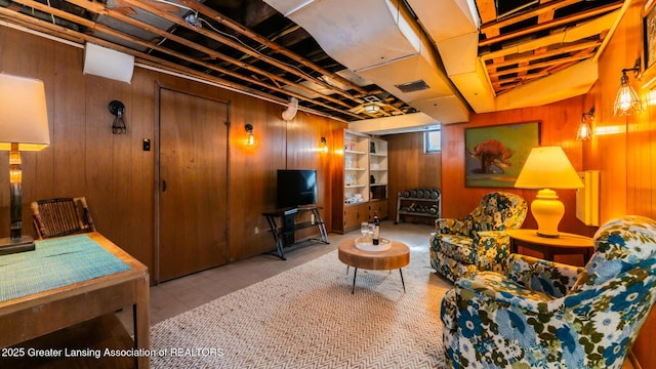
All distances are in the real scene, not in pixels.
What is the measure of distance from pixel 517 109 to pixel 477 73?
72.1 inches

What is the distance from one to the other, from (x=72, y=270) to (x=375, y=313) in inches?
85.8

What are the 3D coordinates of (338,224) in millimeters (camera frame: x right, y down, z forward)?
(234, 881, 5664)

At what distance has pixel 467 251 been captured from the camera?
112 inches

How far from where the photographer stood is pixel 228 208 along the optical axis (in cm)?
377

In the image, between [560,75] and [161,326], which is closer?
[161,326]

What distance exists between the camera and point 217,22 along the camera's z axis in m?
2.26

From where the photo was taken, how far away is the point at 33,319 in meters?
0.90

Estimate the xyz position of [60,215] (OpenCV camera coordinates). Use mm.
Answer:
(-2313, 271, 2254)

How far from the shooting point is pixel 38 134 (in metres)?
1.43

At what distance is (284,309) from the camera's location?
2.50 meters

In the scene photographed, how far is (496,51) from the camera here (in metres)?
2.47

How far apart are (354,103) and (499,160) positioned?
255 cm

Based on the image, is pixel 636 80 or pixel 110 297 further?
pixel 636 80

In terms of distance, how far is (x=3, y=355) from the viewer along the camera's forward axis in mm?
1241

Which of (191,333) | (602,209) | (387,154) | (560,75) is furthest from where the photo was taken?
(387,154)

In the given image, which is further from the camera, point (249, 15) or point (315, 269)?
point (315, 269)

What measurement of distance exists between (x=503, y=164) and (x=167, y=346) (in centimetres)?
467

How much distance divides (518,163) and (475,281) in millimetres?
3184

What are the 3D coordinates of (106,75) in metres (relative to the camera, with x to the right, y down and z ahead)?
(-2.26, -1.11, 2.65)

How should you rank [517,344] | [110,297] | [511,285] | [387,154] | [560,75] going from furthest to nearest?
[387,154] > [560,75] > [511,285] > [517,344] > [110,297]

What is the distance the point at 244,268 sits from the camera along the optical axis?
362 cm

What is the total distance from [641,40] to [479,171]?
2759 millimetres
